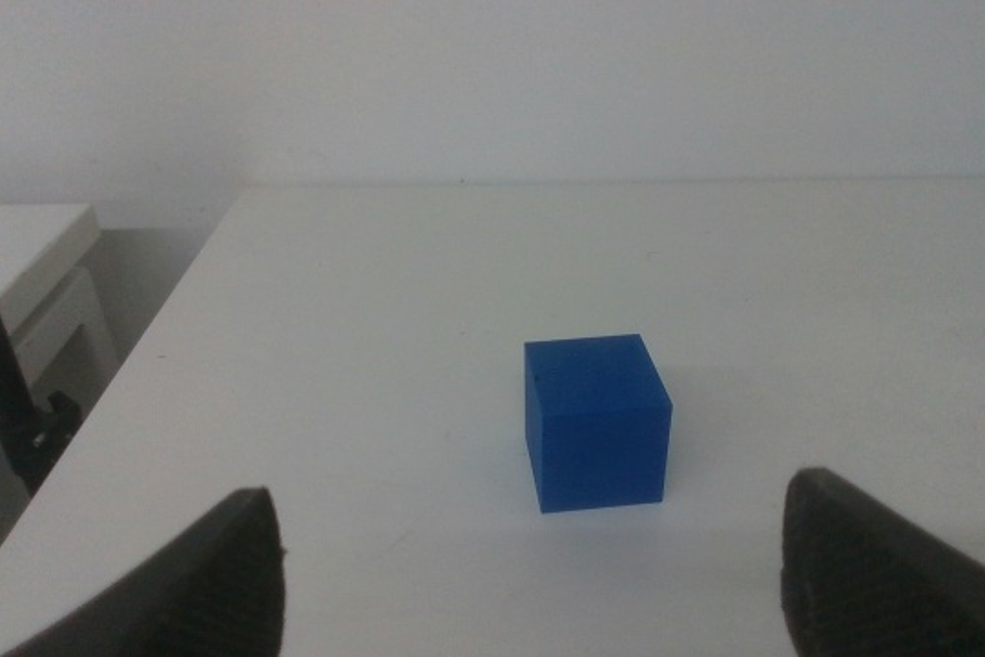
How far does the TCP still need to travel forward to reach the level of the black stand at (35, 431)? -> approx. 31.5 centimeters
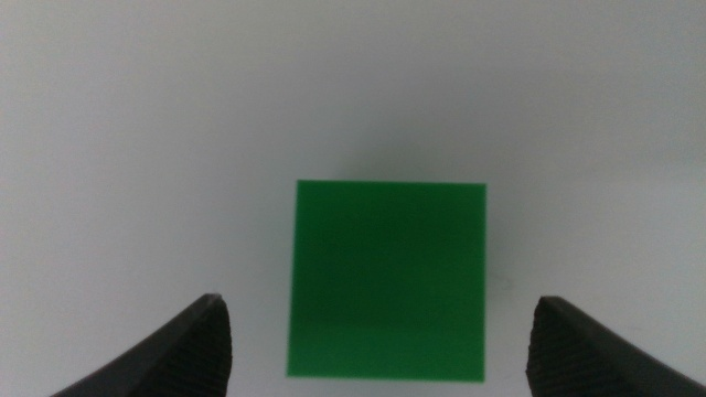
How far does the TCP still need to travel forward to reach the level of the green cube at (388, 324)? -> approx. 1.3 centimeters
